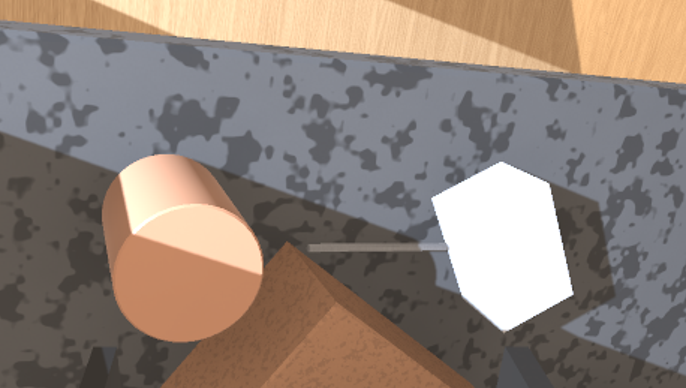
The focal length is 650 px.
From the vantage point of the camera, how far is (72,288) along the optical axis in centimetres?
18.9

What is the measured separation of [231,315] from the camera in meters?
0.162

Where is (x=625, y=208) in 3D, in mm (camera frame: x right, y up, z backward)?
(107, -6, -267)

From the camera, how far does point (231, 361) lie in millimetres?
192

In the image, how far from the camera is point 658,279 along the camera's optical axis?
28.8 cm

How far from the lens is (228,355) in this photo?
195 mm

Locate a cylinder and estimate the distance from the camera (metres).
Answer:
[178,250], 0.151 metres

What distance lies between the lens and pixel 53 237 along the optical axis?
0.595 ft

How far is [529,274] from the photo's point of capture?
8.85 inches

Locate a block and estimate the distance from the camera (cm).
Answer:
[504, 244], 21.6 cm

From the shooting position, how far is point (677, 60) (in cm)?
139.6
